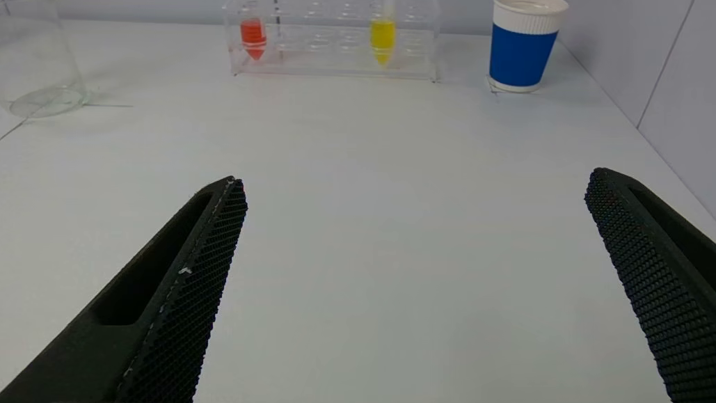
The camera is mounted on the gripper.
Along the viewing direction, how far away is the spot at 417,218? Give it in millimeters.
Somewhere near 330 mm.
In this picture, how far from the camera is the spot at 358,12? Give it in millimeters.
Estimated at 664 mm.
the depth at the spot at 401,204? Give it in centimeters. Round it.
Roughly 34 cm.
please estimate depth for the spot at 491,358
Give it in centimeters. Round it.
Roughly 24 cm from the viewpoint.
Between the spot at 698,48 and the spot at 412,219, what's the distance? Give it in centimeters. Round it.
I get 27 cm.
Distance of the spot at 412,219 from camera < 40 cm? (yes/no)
Yes
